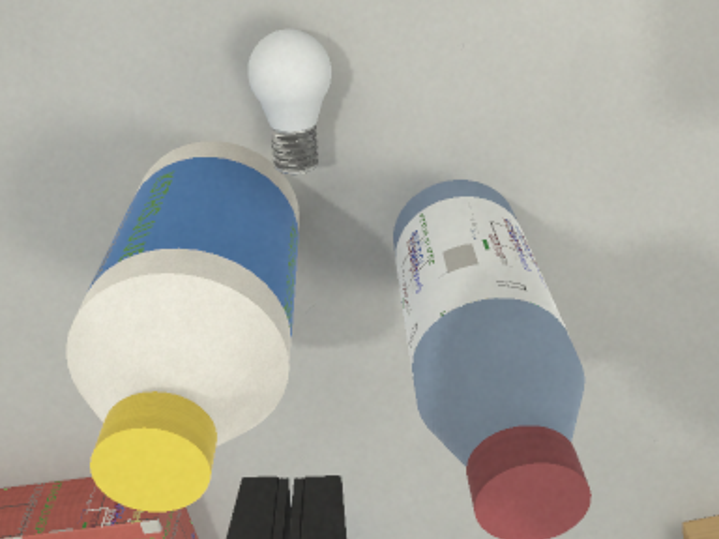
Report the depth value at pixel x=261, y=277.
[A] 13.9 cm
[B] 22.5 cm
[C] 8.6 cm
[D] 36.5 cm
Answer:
B
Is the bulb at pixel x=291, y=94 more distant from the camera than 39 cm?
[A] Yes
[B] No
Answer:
B
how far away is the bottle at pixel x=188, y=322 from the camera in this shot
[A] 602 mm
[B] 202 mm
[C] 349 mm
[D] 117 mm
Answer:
B
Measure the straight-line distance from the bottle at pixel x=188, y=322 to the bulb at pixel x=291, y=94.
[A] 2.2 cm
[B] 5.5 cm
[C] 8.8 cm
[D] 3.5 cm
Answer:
C
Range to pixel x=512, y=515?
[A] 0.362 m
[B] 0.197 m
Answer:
B
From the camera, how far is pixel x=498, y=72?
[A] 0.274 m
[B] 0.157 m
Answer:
A
